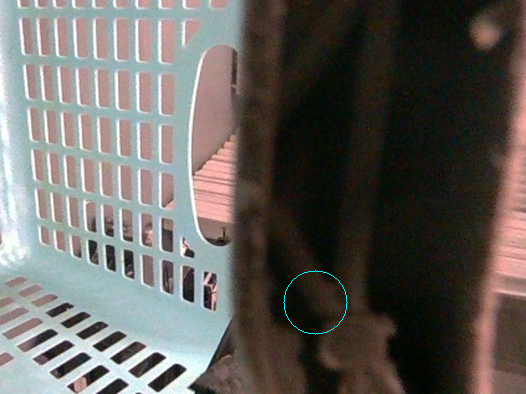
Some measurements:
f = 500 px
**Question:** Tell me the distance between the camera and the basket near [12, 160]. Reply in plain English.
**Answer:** 317 millimetres.

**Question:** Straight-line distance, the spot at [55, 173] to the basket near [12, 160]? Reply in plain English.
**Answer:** Close to 31 millimetres.

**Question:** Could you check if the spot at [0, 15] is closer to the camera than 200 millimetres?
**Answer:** nope

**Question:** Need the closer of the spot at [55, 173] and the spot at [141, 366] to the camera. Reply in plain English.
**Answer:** I'd say the spot at [141, 366].

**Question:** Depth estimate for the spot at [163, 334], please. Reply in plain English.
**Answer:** About 278 millimetres.

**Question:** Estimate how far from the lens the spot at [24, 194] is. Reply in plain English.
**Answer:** Approximately 324 millimetres.

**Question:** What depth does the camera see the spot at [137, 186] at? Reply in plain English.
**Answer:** Roughly 285 millimetres from the viewpoint.

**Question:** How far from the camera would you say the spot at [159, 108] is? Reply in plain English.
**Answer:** Maybe 264 millimetres.

